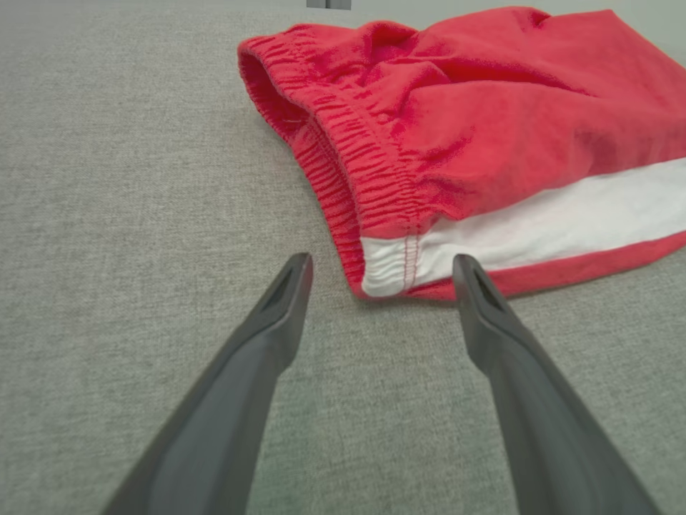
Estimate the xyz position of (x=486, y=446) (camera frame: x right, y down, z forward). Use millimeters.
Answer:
(46, 61, 110)

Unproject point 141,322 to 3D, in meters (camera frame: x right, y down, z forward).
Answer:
(-0.067, 0.022, 0.121)

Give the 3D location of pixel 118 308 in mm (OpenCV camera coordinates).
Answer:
(-76, 17, 124)

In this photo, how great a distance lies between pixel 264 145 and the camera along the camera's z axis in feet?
0.572

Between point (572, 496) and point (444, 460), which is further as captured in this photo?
point (444, 460)

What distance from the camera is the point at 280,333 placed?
0.081m

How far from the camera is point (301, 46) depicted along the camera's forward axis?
150mm

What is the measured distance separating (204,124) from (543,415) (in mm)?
188

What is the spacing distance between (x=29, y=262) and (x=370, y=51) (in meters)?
0.165

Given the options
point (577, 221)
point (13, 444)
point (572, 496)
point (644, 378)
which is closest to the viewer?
point (572, 496)

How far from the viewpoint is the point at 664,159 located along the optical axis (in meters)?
0.167

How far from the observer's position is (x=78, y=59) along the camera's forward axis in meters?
0.214

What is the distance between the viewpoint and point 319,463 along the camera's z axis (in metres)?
0.105

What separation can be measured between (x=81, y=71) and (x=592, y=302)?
29.4cm

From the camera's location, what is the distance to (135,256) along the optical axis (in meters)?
0.135

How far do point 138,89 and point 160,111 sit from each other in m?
0.027

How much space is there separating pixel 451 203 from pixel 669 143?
0.149m

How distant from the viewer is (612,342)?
0.130 meters

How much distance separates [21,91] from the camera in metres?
0.190

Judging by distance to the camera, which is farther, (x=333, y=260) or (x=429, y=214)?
(x=333, y=260)

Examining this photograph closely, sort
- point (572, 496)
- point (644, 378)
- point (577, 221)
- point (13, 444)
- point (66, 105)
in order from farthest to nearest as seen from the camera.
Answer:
point (66, 105) → point (577, 221) → point (644, 378) → point (13, 444) → point (572, 496)

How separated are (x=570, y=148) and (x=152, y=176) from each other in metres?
0.179
